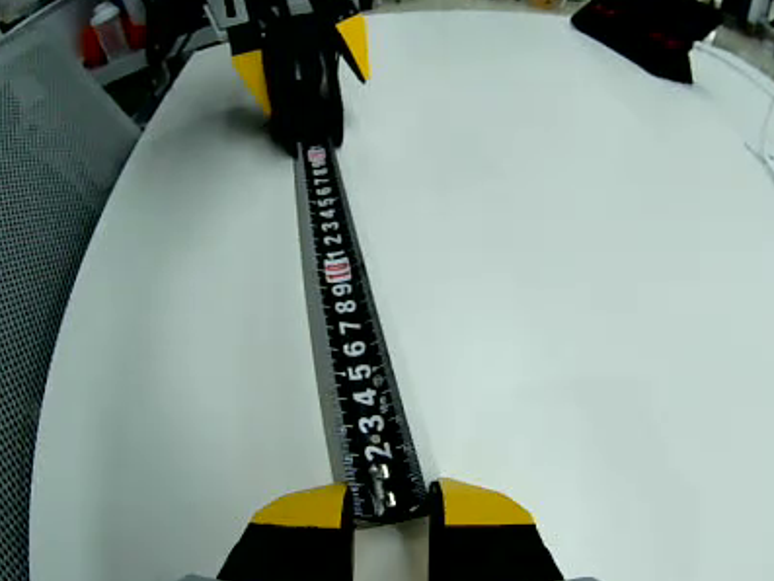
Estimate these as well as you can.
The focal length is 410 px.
true width of the black tape measure ... 1.1 inches
the black tape measure depth ... 5.0 inches
